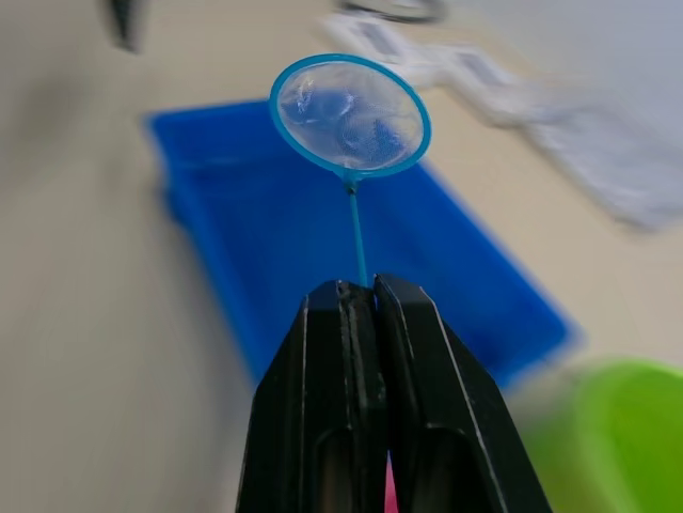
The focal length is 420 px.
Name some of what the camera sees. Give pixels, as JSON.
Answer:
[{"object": "net", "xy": [351, 117]}]

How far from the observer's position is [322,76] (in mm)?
201

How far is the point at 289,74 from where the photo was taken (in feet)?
0.64

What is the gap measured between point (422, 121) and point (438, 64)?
1.631 ft

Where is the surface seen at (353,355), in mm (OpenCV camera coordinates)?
(2, 16, 64)

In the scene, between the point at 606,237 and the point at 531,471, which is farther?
the point at 606,237

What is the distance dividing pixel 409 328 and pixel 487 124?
539 mm

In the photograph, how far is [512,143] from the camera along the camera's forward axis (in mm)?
525

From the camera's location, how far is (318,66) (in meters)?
0.20

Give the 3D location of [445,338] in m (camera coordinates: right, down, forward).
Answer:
(0.017, 0.014, 0.067)

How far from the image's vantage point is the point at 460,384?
61 millimetres

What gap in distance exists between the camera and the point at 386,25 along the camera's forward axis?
2.214 feet

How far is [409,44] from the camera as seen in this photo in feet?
2.10

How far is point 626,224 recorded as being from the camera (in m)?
0.46

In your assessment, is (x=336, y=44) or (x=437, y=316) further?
(x=336, y=44)

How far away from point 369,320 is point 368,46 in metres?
0.63

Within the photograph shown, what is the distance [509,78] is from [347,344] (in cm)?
66.8

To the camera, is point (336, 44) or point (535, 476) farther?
point (336, 44)
